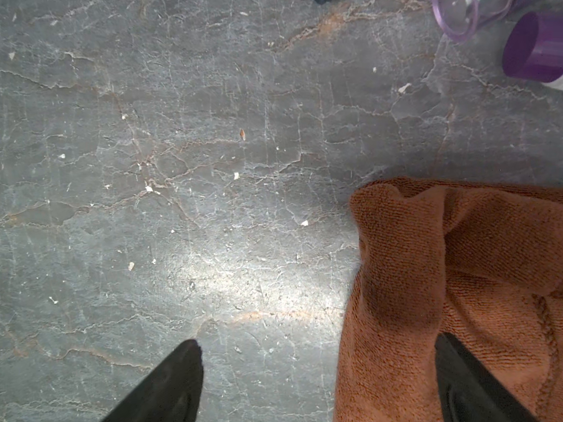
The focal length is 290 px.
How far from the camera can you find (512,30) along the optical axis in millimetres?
129

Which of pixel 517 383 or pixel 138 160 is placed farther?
pixel 138 160

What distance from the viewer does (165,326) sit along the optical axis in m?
0.220

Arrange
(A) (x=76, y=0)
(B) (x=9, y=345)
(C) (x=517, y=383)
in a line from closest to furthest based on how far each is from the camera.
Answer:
1. (C) (x=517, y=383)
2. (A) (x=76, y=0)
3. (B) (x=9, y=345)

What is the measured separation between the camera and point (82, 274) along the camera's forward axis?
0.235 m

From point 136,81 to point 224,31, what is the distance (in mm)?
69

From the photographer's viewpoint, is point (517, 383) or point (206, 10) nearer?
point (517, 383)

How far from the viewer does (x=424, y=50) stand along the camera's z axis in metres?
0.152

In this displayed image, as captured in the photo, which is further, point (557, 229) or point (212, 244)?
point (212, 244)

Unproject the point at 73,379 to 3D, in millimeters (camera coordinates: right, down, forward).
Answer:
(-160, 123, 249)

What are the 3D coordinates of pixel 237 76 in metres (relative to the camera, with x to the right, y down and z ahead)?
(-0.027, -0.080, 0.184)

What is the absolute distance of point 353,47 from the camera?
0.533ft

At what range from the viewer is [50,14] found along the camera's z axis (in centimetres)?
21.7

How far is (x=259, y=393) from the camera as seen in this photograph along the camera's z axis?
0.672 ft

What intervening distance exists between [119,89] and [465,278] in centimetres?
24.1

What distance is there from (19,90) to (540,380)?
36.9 cm

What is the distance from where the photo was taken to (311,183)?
0.179 metres

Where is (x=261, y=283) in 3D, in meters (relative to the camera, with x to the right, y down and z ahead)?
(-0.012, 0.045, 0.195)

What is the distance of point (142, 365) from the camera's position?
9.03 inches

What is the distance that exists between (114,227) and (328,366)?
17.5 centimetres

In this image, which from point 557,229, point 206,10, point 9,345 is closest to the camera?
point 557,229

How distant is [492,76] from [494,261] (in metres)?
0.097

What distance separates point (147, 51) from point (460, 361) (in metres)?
0.232
